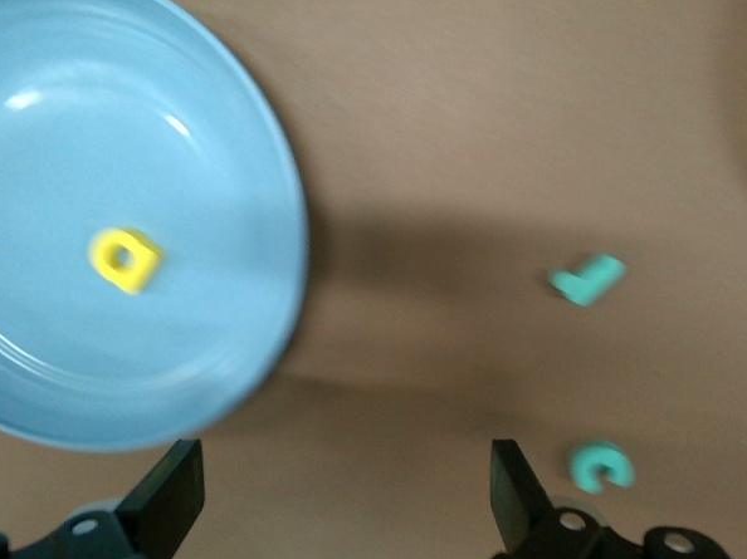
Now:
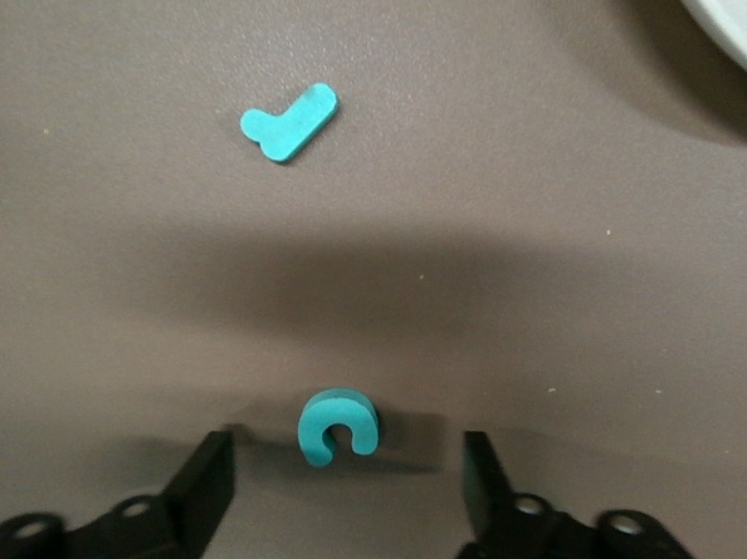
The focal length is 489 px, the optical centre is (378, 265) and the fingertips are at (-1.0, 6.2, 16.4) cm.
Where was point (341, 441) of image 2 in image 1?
[605, 476]
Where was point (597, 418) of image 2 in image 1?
out of view
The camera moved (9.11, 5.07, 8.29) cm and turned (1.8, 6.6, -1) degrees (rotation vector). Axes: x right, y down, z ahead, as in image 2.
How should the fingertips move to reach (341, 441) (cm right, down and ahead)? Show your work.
Same point in image 1: (605, 476)
Lens distortion: small
With the camera's turn undone = (605, 476) rotated by (-1.8, -6.6, 1) degrees = (539, 488)
Disparity in x = 539 - 341 = 198 px
Pixels from centre = 539 - 378 = 161 px
Depth = (focal length * move right - pixels from centre * move ahead) / disparity = (489 * 9.11 - 161 * 8.29) / 198 = (4454.79 - 1334.69) / 198 = 3120.1 / 198 = 15.8 cm
Right of the camera = (x - centre x) * depth / focal length = (341 - 378) * 15.8 / 489 = -1.2 cm
Down from the camera = (y - centre y) * depth / focal length = (441 - 265) * 15.8 / 489 = 5.7 cm
Offset = (right, down, depth) - fingertips = (-1.2, 5.7, 15.8) - (-1.0, 6.2, 16.4) = (-0.2, -0.5, -0.6) cm
Would closing now pinch that exact spot? yes
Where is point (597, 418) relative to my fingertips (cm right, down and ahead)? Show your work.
Same point in image 1: out of view, so can't triangulate
Depth by eye: about 16.0 cm
Right of the camera = (x - centre x) * depth / focal length = (597 - 378) * 16.0 / 489 = 7.2 cm
Down from the camera = (y - centre y) * depth / focal length = (418 - 265) * 16.0 / 489 = 5.0 cm
Offset = (right, down, depth) - fingertips = (7.2, 5.0, 16.0) - (-1.0, 6.2, 16.4) = (8.2, -1.2, -0.4) cm
Would closing now pinch that exact spot? no
